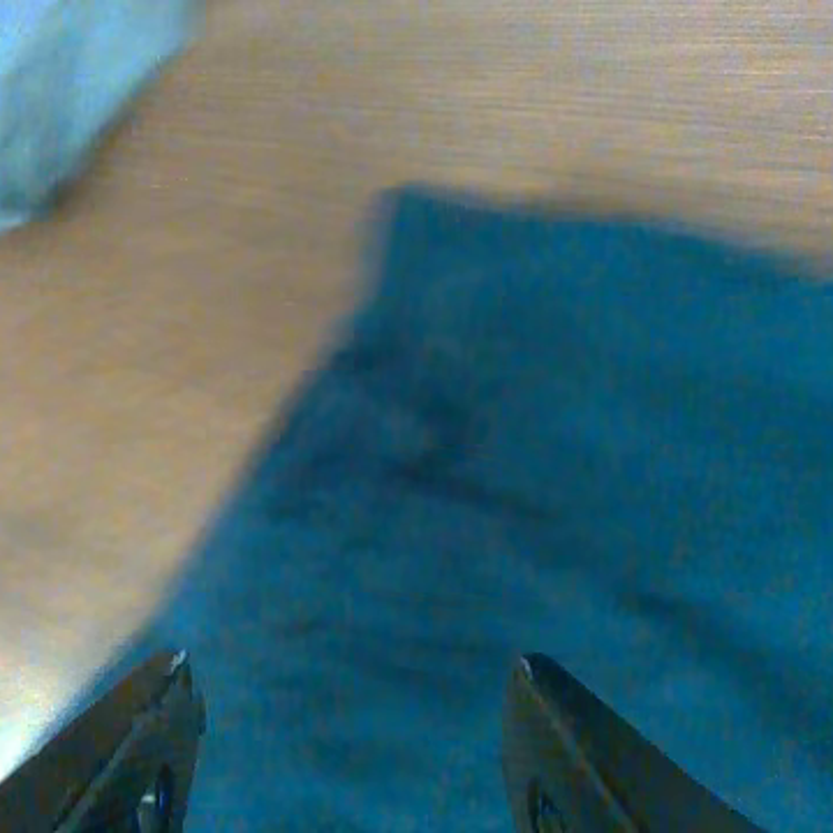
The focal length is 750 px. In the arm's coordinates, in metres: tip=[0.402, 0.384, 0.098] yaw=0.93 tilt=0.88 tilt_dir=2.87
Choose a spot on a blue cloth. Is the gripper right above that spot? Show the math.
Blue cloth: pixel (725, 463)
Going straight down, the gripper lands at: (518, 700)
Error right in the image ~ 0.054 m
Error up in the image ~ 0.053 m
Image right, in the arm's axes = (cos(yaw), sin(yaw)) = (cos(0.93), sin(0.93)) = (0.598, 0.802)
Image up, in the arm's axes = (-sin(yaw), cos(yaw)) = (-0.802, 0.598)
Move = error right * image right + error up * image up = 0.054 * (0.598, 0.802) + 0.053 * (-0.802, 0.598) = (-0.010, 0.075) m
Target = tip + move = (0.402, 0.384) + (-0.010, 0.075) = (0.392, 0.459) m
Distance to move = sqrt((-0.010)**2 + 0.075**2) = 0.076 m
Lined up (within 0.02 m)? 0.076 >= 0.02, so no
